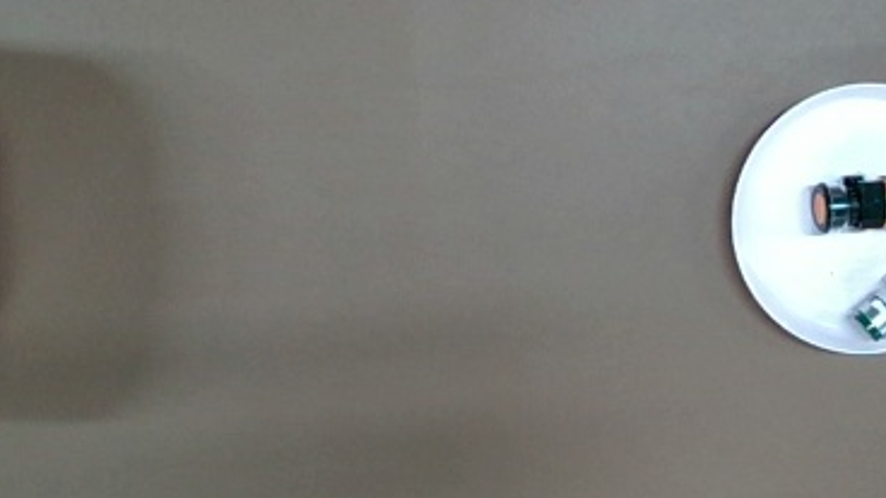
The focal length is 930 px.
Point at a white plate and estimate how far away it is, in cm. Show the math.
Pixel: (870, 131)
Edges: (866, 85), (866, 352)
Size in pixels = 352 − 85 = 267 px
Physical size ≈ 18.4 cm
Distance from the camera = focal length × physical size / size in pixels = 930 × 18.4 / 267 = 64.1 cm
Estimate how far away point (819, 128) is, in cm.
64.0
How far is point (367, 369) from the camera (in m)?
0.655
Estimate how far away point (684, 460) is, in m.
0.665
